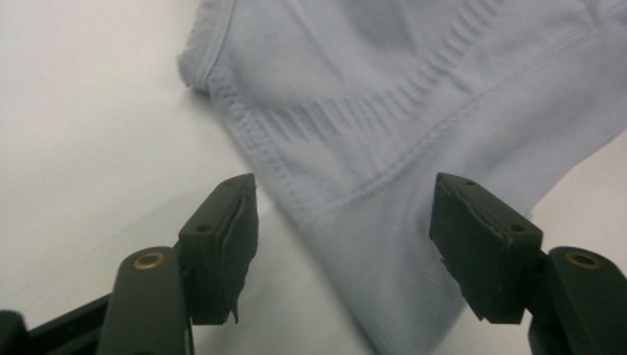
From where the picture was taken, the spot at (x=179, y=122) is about 13.6 cm away.
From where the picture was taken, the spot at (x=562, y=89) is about 16.3 cm away.
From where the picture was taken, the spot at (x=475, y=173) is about 12.5 cm away.
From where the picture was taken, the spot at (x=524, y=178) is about 13.5 cm away.
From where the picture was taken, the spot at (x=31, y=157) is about 12.0 cm away.
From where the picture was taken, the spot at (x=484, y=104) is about 13.9 cm away.
